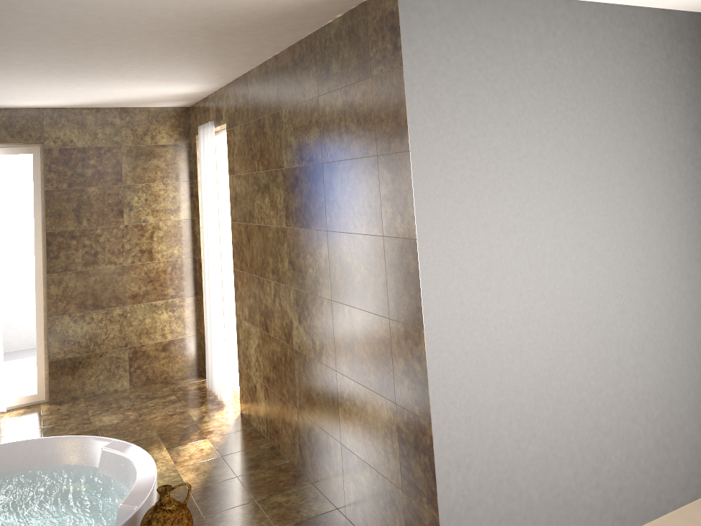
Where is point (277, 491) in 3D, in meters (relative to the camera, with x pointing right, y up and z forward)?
(-0.40, -1.23, 3.82)

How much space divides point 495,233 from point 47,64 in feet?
9.10

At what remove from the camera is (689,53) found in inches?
130

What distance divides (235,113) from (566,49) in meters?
2.55

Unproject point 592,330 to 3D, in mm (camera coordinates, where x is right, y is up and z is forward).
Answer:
(1123, -299, 3035)

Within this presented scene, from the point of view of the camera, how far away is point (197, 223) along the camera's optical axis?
5863 mm

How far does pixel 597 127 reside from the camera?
118 inches

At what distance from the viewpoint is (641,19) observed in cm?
311

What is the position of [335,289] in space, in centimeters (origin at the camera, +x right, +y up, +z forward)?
(-8, -13, 331)

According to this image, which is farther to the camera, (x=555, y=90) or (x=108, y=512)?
(x=108, y=512)

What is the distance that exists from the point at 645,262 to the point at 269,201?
221cm

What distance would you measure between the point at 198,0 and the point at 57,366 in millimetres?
4055

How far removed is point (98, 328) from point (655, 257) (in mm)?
4502

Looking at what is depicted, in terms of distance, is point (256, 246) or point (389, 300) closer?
point (389, 300)

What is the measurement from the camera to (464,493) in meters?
2.74

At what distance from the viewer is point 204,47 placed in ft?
11.1

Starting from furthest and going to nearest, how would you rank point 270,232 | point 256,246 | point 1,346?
point 1,346
point 256,246
point 270,232

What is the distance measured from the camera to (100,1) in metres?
2.42

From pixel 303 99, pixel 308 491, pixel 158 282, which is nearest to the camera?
pixel 303 99

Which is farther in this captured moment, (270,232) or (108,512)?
(270,232)

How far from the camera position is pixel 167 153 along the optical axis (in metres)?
5.76

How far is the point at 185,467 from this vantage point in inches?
165

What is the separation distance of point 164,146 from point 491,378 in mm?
4078
